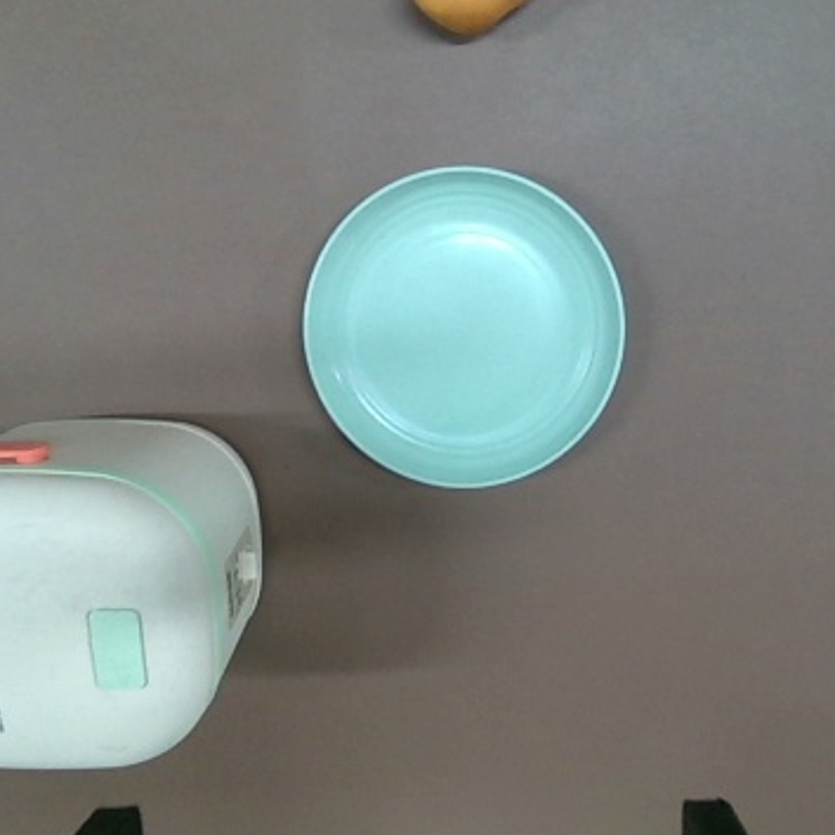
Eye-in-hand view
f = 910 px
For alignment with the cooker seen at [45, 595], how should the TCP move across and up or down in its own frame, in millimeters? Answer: 205 millimeters to the left, then 40 millimeters down
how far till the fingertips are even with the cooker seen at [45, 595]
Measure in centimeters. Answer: 28.6 centimeters
